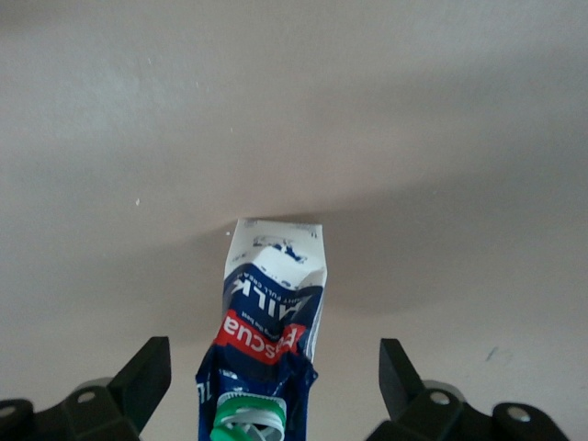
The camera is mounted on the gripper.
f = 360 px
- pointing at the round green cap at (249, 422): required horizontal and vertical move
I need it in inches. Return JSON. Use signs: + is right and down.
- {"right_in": -0.3, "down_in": 0.5}
